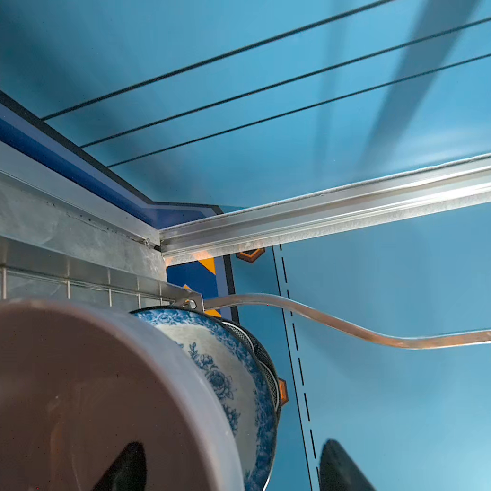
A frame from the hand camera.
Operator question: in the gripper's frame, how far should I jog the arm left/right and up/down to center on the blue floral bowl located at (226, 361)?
Left: 6 mm, down: 43 mm
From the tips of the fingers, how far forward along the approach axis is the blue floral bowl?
92 mm
